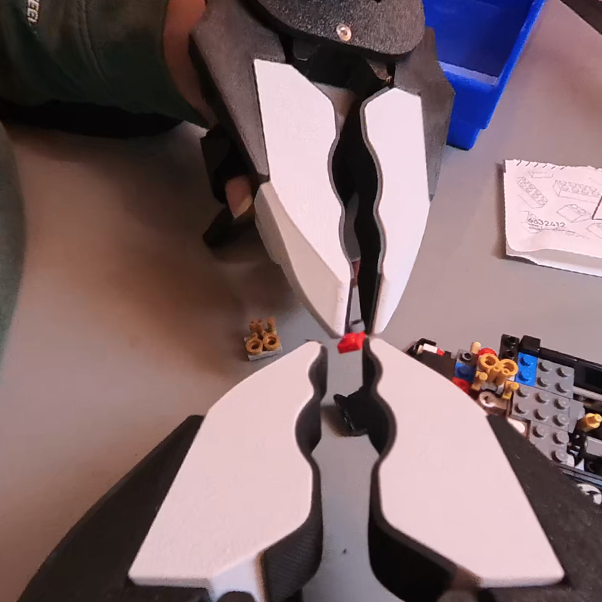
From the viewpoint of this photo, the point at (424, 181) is 17 centimetres away.
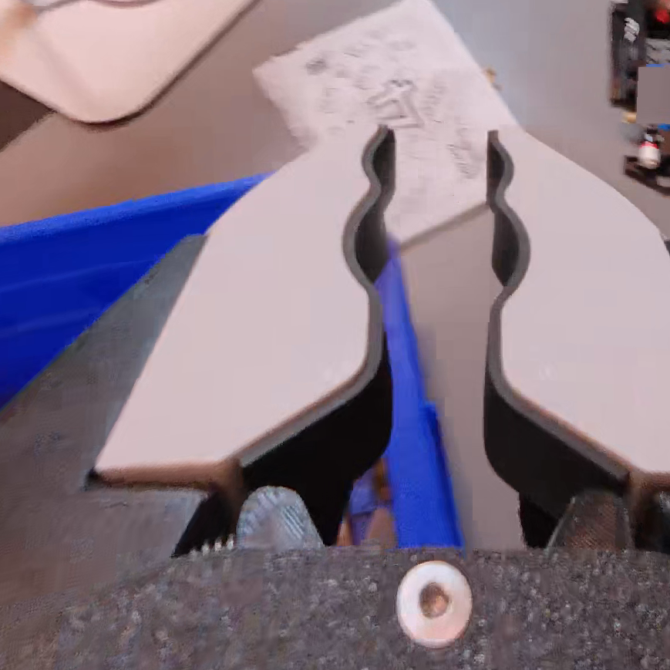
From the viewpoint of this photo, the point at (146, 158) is 34 centimetres away.
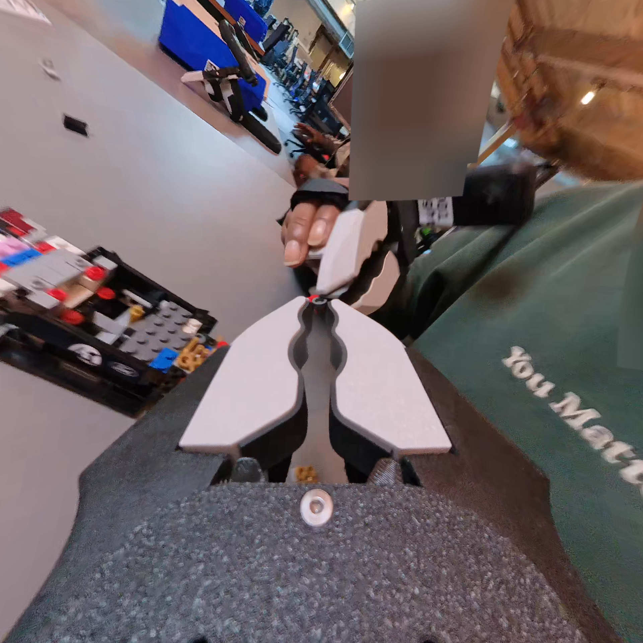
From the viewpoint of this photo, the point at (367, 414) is 7 centimetres away.
